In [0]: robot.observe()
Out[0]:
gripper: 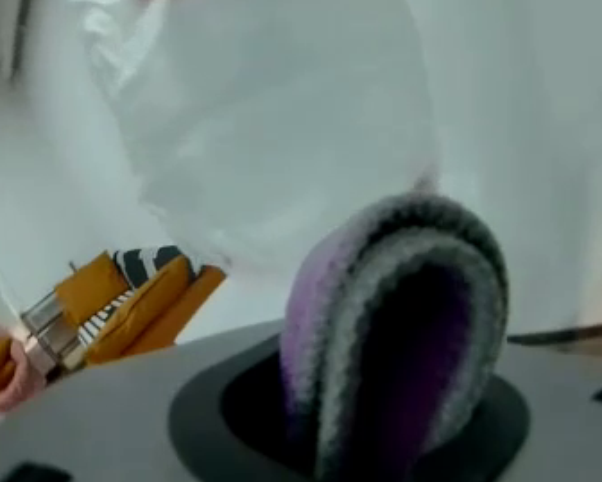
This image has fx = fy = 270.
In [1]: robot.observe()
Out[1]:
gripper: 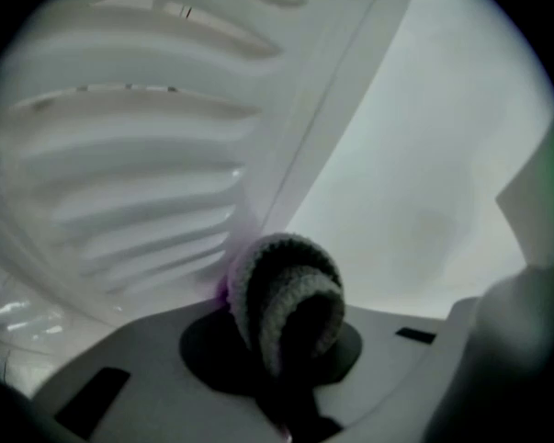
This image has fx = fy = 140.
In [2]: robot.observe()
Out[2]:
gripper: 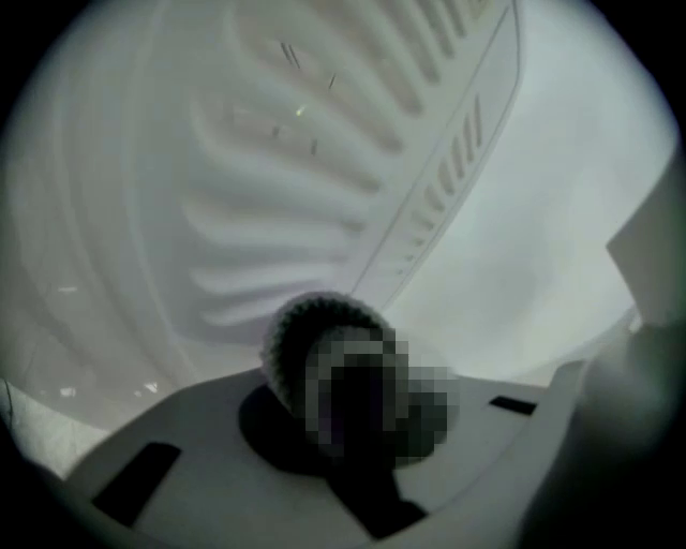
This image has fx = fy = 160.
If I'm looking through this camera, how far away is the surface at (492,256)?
approximately 28.4 centimetres
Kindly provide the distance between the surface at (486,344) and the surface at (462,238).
approximately 27.0 centimetres
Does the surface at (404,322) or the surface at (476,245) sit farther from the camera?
the surface at (404,322)
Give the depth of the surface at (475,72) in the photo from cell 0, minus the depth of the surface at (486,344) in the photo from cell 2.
7.2 centimetres
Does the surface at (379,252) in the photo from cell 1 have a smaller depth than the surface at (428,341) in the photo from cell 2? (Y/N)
Y
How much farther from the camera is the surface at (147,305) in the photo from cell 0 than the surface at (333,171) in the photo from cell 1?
72.6 centimetres
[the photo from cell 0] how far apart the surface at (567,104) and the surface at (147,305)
approximately 139.3 centimetres
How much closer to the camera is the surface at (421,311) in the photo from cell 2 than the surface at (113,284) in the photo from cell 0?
169.0 centimetres
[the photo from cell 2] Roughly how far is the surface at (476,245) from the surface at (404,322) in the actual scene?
approximately 28.5 centimetres
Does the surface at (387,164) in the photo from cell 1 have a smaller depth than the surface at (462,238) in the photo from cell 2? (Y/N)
Y
